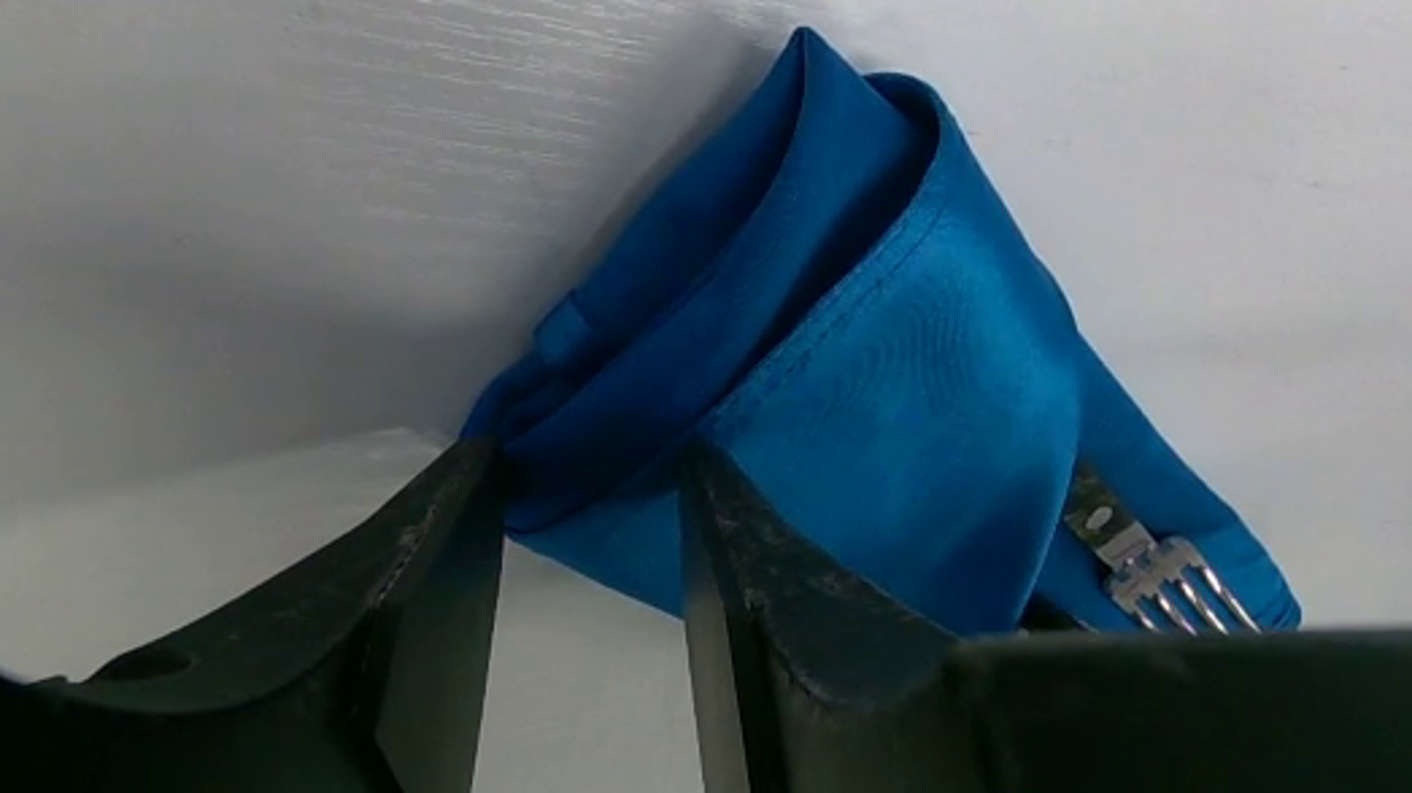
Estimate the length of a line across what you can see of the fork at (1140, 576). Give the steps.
Actual size ≈ 2.2 cm
Edges: (1115, 602), (1180, 537)
Size in pixels = √((1180 - 1115)² + (602 - 537)²) = 92 px
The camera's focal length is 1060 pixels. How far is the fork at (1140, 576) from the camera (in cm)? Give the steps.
Distance from the camera = focal length · actual size / size in pixels = 1060 · 2.2 / 92 = 25.3 cm
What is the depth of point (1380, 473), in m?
0.320
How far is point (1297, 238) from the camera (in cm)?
23.4
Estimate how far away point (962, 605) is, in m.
0.197
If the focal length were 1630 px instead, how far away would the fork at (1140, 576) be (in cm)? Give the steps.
Distance from the camera = focal length · actual size / size in pixels = 1630 · 2.2 / 92 = 39.0 cm
